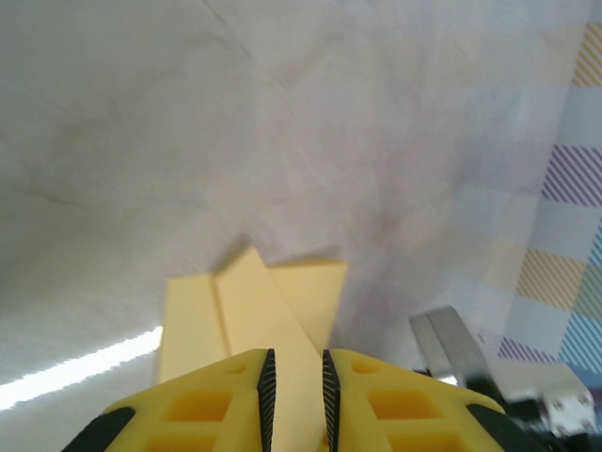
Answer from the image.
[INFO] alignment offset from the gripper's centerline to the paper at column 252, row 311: left 0.7 inches and down 1.0 inches
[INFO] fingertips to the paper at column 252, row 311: 2.4 inches
